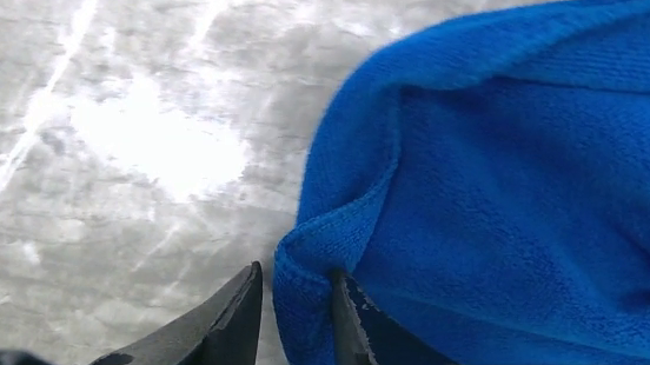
Operator: How far must I translate sideways so my jaws align with the towel at (504, 173)? No need to be exact.
Robot: right by 0.06 metres
Operator: how far do I still have to push forward to be even with the towel at (504, 173)
No need to be exact.
Robot: 0.02 metres
